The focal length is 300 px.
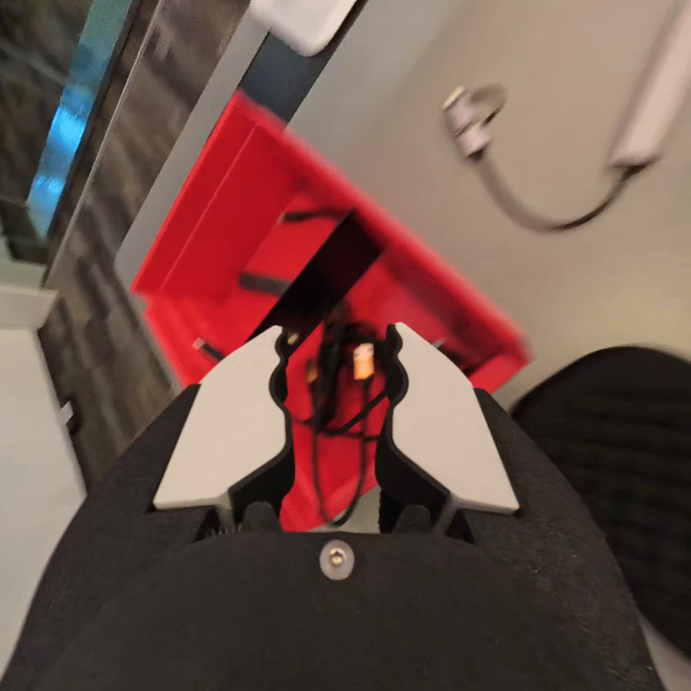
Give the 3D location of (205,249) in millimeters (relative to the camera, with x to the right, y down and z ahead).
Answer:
(-150, -101, 320)

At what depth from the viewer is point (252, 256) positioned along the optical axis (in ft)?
1.184

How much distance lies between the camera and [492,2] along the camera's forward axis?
25.1cm

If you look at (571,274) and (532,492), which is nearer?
(532,492)

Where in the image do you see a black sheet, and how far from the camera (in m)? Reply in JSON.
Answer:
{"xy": [324, 269], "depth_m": 0.241}

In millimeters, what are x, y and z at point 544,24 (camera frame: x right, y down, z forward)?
(150, -243, 233)

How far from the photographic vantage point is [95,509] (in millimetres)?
58

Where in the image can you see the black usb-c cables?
[327, 386]

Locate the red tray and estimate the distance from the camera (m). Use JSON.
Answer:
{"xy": [215, 238], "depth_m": 0.317}

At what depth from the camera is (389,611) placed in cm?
4.3

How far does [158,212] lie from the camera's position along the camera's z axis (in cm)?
46.7

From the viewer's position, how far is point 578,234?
21.8cm

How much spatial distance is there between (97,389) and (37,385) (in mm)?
682

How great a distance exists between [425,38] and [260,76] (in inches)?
8.18

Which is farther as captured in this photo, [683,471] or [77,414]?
[77,414]

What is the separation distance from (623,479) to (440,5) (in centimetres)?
40.2

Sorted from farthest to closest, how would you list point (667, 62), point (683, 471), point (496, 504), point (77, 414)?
point (77, 414) > point (667, 62) > point (683, 471) > point (496, 504)

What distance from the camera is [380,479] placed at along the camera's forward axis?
77mm

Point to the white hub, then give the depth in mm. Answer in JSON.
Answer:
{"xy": [658, 86], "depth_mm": 200}

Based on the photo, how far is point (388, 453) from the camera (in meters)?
0.072

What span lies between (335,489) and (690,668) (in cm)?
24.1
